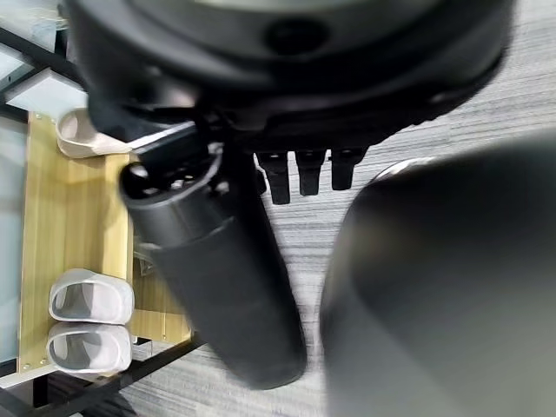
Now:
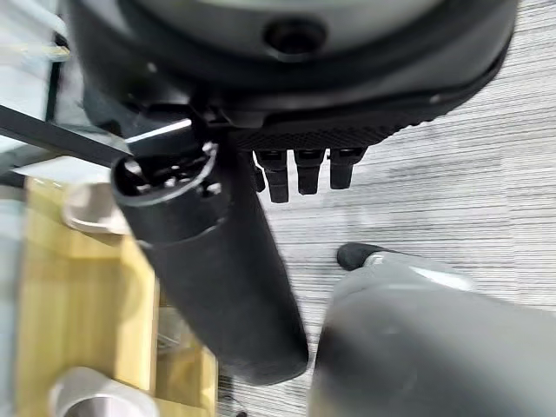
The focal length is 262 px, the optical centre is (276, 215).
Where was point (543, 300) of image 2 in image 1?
hidden
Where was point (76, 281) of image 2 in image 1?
[71, 200]
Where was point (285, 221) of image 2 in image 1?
hidden
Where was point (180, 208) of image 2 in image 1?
on the gripper
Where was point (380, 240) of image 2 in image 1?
hidden
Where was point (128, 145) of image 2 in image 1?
on the gripper
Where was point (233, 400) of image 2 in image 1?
hidden
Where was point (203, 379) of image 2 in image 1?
hidden
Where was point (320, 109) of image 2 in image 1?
on the gripper
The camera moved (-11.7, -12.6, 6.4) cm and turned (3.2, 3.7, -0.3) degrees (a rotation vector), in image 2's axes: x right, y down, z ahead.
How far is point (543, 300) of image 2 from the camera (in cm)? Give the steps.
Same point in image 1: hidden, so can't triangulate
Depth ~ 45.7 cm
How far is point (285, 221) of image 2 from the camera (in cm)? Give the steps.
Same point in image 1: hidden, so can't triangulate
Depth ~ 65.5 cm
